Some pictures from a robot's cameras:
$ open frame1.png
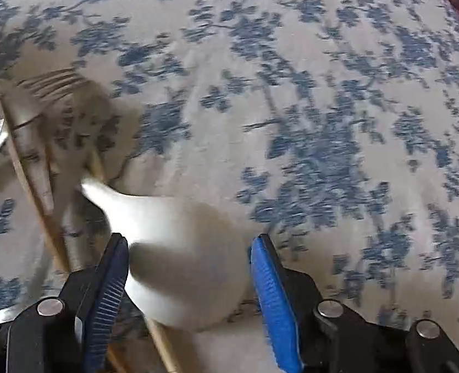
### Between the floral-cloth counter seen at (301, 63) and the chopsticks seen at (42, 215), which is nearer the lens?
The chopsticks

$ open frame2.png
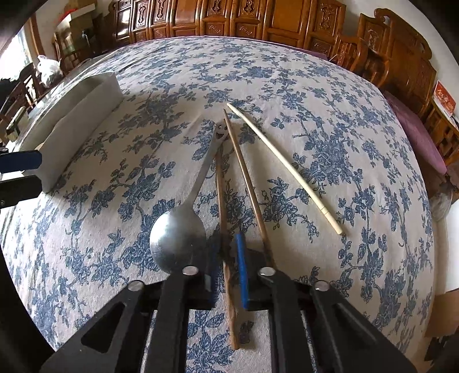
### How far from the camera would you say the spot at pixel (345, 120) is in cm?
Approx. 20.9 centimeters

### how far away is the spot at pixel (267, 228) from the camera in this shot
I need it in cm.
Approx. 13.3 centimeters

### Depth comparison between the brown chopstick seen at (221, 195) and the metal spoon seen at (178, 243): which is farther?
The brown chopstick

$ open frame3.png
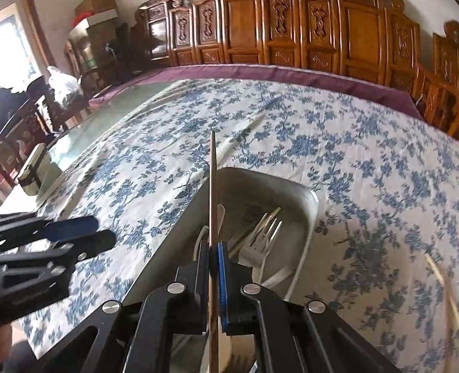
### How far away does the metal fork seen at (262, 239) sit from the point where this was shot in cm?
Approx. 22.3 centimeters

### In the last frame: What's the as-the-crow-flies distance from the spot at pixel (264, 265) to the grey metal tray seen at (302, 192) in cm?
Approx. 8.5 centimeters

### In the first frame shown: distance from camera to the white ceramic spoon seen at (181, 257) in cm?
Approx. 12.8 centimeters

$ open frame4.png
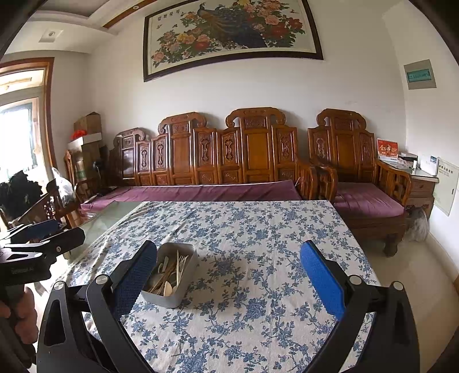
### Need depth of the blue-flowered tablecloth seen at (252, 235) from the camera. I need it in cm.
Approx. 62.9 centimeters

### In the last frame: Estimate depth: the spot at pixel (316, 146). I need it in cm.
Approx. 134.2 centimeters

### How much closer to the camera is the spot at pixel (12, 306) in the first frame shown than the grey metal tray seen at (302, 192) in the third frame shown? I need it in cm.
8.4 centimeters

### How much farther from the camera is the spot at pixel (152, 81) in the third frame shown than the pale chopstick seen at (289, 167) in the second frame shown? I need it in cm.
97.3 centimeters

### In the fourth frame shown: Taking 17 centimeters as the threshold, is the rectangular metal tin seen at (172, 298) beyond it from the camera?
Yes

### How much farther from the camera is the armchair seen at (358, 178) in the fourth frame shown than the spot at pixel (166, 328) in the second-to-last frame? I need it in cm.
120.9 centimeters

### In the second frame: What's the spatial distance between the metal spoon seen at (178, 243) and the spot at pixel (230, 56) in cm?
Approx. 39.4 centimeters

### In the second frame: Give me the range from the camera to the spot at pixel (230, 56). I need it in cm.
Approx. 30.8 centimeters

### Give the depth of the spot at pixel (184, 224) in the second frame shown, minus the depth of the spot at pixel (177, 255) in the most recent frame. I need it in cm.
-40.0 centimeters

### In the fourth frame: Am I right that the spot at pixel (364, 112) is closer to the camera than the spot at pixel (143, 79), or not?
Yes

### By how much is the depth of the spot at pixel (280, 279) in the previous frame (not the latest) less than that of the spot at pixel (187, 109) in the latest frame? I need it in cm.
133.6 centimeters

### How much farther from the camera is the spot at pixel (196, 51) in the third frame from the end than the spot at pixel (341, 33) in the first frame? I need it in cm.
7.9 centimeters

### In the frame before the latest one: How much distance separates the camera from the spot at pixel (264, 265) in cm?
Approx. 20.3 centimeters

